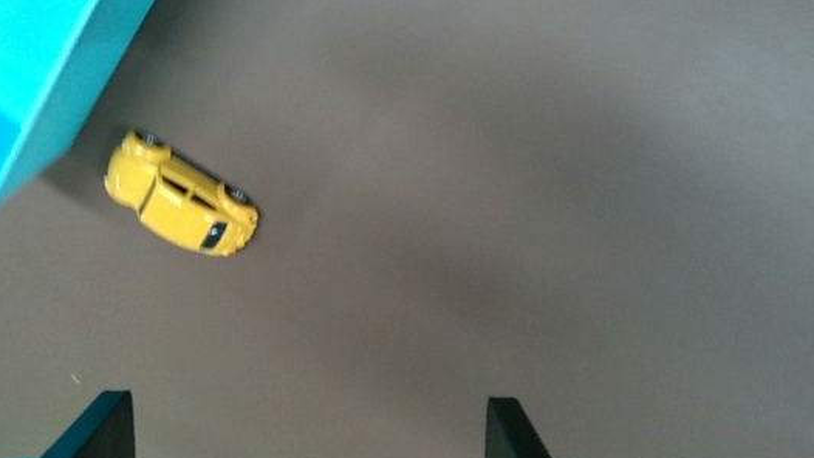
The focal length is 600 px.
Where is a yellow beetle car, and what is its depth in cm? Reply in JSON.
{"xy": [200, 212], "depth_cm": 38.7}
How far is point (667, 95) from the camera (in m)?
0.35
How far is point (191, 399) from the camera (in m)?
0.49
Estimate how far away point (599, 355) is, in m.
0.43
